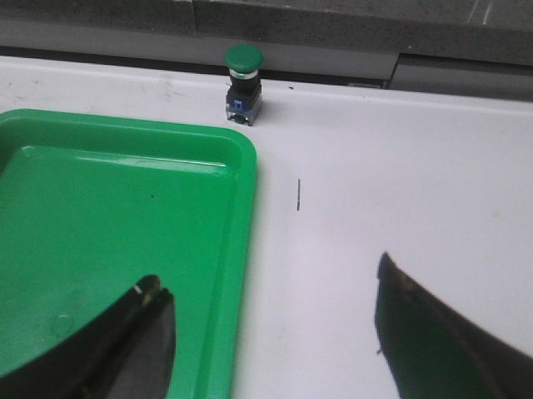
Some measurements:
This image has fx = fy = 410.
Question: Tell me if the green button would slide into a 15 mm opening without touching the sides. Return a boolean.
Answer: False

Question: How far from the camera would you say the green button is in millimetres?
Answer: ~397 mm

